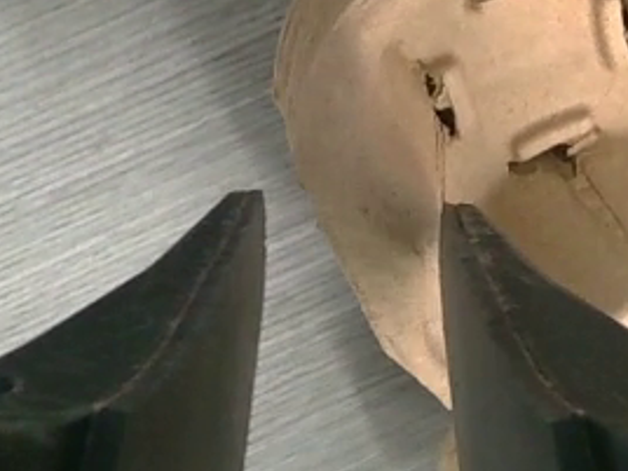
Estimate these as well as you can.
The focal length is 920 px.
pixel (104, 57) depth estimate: 18.7 cm
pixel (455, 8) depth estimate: 14.5 cm
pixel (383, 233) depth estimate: 15.0 cm
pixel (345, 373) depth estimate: 25.6 cm
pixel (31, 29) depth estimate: 18.0 cm
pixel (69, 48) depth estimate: 18.4 cm
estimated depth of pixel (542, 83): 16.3 cm
